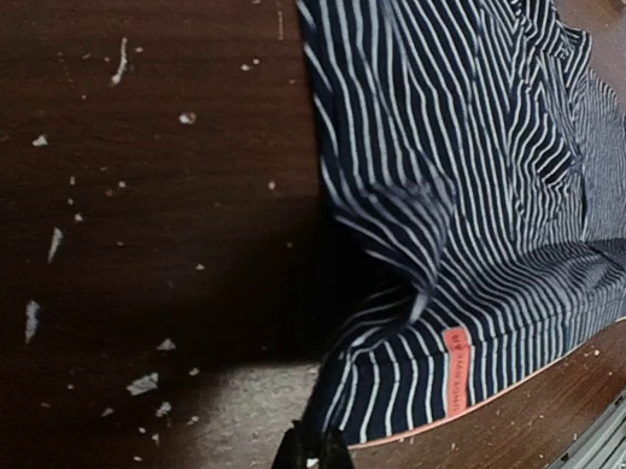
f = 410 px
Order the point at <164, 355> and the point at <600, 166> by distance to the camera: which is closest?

The point at <164, 355>.

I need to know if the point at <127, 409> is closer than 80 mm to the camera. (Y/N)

N.

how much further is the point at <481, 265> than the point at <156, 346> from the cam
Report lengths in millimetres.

59 mm.

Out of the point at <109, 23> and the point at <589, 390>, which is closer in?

The point at <109, 23>.

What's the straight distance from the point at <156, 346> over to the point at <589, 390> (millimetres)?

316 mm.

